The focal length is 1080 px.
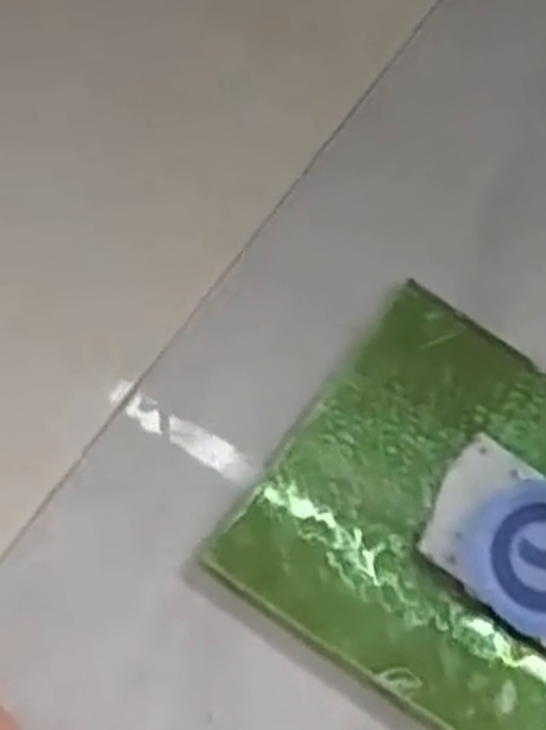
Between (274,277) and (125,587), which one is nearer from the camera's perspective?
(125,587)

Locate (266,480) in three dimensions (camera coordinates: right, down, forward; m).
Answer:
(-0.001, 0.022, 0.210)

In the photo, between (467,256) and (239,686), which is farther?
(467,256)

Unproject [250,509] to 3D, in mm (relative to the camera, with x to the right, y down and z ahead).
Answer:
(-4, 27, 208)

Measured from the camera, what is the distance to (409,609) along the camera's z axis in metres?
0.20

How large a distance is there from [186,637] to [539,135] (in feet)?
0.42

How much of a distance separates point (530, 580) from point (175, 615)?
0.07m

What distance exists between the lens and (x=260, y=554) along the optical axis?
0.674 ft

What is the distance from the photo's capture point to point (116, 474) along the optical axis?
0.707 ft

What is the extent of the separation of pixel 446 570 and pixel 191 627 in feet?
0.15

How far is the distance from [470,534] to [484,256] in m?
0.06

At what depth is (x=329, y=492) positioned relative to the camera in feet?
0.68

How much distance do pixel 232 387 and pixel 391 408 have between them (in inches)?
1.28

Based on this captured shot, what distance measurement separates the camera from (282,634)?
0.20 m

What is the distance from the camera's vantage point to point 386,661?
0.642 feet

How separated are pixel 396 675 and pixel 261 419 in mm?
55

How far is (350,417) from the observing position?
0.698ft

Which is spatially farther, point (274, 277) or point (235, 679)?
point (274, 277)

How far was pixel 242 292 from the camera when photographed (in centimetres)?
22.9

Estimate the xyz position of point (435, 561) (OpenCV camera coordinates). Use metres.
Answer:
(0.029, 0.035, 0.196)

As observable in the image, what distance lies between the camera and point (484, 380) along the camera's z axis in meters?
0.21
